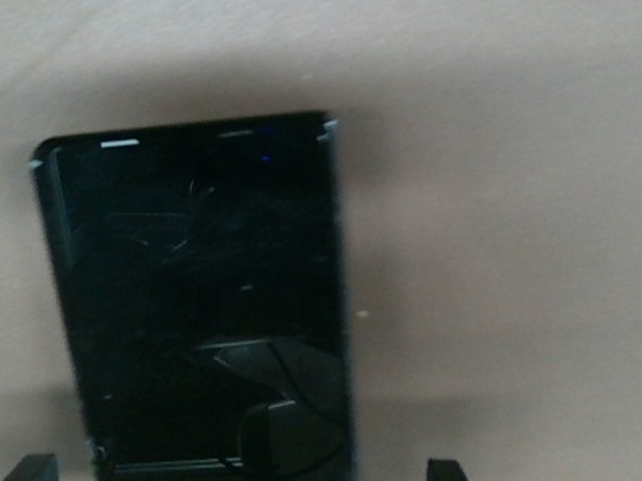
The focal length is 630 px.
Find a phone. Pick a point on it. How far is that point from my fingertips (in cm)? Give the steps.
Where the fingertips would meet: pixel (248, 473), depth ~ 16.4 cm
Phone: pixel (194, 234), depth ~ 13.9 cm
Ahead = object depth - fingertip depth = 13.9 - 16.4 = -2.5 cm
Right of the fingertips ~ -1.0 cm
Down from the fingertips ~ -6.2 cm
Distance = sqrt(ahead**2 + right**2 + down**2) = sqrt((-2.5)**2 + (-1.0)**2 + (-6.2)**2) = 6.8 cm
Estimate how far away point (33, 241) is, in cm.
16.0
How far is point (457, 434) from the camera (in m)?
0.179
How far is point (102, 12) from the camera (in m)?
0.145
